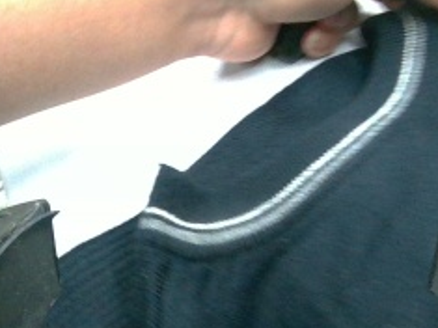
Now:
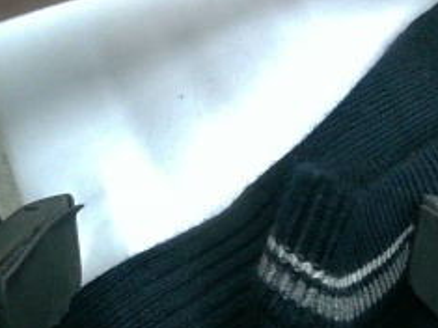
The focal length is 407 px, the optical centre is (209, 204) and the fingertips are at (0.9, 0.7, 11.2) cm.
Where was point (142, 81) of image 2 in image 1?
[100, 158]
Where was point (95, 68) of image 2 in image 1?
[71, 153]
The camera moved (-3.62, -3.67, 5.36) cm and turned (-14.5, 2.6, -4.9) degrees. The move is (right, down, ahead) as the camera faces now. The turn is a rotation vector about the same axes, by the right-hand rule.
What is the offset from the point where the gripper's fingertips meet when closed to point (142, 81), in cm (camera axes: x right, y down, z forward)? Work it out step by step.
Same point in image 1: (100, 158)
Lens distortion: small
Without the rotation = (100, 158) rotated by (14.5, -2.6, 4.9) degrees = (81, 36)
Shift in x = 81 − 142 = -61 px
Pixels from centre = 81 − 209 = -128 px
Depth = (focal length × move right − pixels from centre × move ahead) / shift = (407 × (-3.62) − (-128) × 5.36) / (-61) = (-1473.34 − (-686.08)) / (-61) = -787.26 / (-61) = 12.9 cm
Right of the camera = (x − centre x) × depth / focal length = (142 − 209) × 12.9 / 407 = -2.1 cm
Down from the camera = (y − centre y) × depth / focal length = (81 − 204) × 12.9 / 407 = -3.9 cm
From the fingertips = (right, down, depth) − fingertips = (-2.1, -3.9, 12.9) − (0.9, 0.7, 11.2) = (-3.0, -4.6, 1.7) cm
Would closing now pinch that exact spot? no
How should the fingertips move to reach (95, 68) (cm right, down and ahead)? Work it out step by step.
Same point in image 1: (71, 153)
Lens distortion: small
Without the rotation = (71, 153) rotated by (14.5, -2.6, 4.9) degrees = (49, 27)
Shift in x = 49 − 95 = -46 px
Pixels from centre = 49 − 209 = -160 px
Depth = (focal length × move right − pixels from centre × move ahead) / shift = (407 × (-3.62) − (-160) × 5.36) / (-46) = (-1473.34 − (-857.6)) / (-46) = -615.74 / (-46) = 13.4 cm
Right of the camera = (x − centre x) × depth / focal length = (95 − 209) × 13.4 / 407 = -3.8 cm
Down from the camera = (y − centre y) × depth / focal length = (68 − 204) × 13.4 / 407 = -4.5 cm
From the fingertips = (right, down, depth) − fingertips = (-3.8, -4.5, 13.4) − (0.9, 0.7, 11.2) = (-4.7, -5.2, 2.2) cm
Would closing now pinch that exact spot? no
